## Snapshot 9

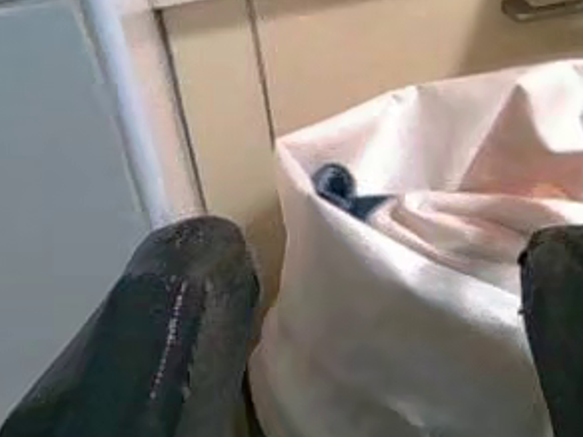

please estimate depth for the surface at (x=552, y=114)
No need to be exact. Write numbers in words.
five hundred forty-one millimetres
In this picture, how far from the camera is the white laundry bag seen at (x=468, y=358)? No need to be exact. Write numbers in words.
three hundred one millimetres
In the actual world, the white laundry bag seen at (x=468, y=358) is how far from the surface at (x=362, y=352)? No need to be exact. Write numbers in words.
forty-eight millimetres
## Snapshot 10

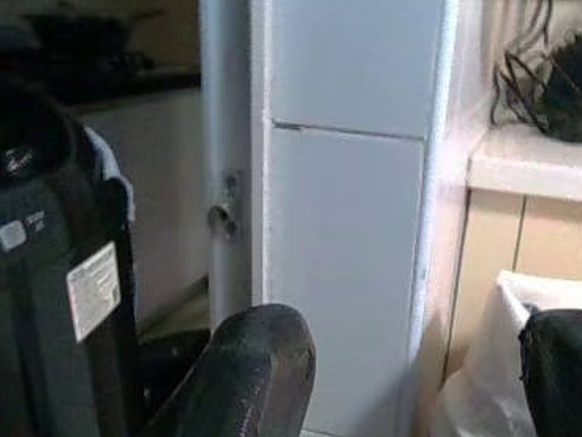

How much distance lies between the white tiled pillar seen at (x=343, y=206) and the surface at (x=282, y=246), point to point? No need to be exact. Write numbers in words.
sixty-one millimetres
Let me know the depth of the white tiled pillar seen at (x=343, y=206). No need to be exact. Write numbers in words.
four hundred eighty-two millimetres
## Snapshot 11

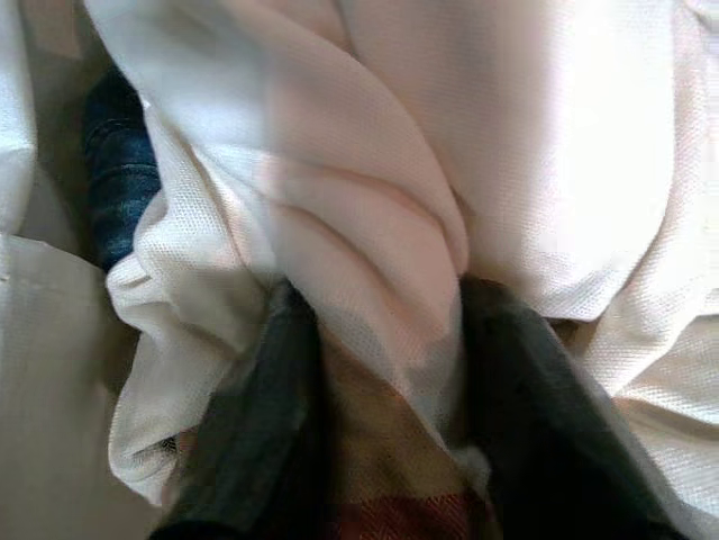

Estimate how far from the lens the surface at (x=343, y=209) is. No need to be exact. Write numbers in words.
seventy-two millimetres
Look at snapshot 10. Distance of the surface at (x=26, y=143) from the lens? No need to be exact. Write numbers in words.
four hundred eleven millimetres
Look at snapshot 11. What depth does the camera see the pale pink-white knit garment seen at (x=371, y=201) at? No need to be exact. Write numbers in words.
seventy-one millimetres
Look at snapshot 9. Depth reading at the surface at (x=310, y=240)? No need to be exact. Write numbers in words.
three hundred forty-four millimetres
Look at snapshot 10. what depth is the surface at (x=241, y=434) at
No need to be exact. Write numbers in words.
sixty-five millimetres
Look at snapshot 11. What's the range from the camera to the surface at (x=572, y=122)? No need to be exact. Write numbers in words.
seventy-four millimetres
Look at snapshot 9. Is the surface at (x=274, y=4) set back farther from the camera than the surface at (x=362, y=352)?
yes
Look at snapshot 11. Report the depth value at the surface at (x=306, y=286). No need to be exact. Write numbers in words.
seventy-two millimetres
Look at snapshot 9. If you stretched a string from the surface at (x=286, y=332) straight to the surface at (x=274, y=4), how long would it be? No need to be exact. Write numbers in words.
two hundred fifty-nine millimetres
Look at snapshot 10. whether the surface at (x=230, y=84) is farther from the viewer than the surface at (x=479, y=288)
no
